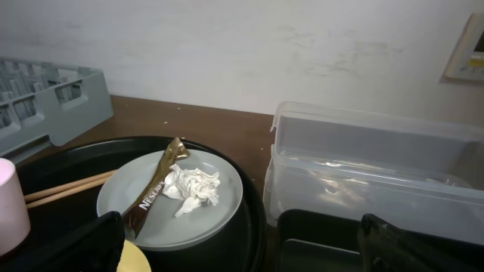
Q1. Which side border of the image, left or right, has less space between it and the plate at 169,233?
A1. left

Q2. Scanning the gripper right-to-left across the camera view, does it line up with the pink cup at 13,215 after or before crossing where it is now?
A2. after

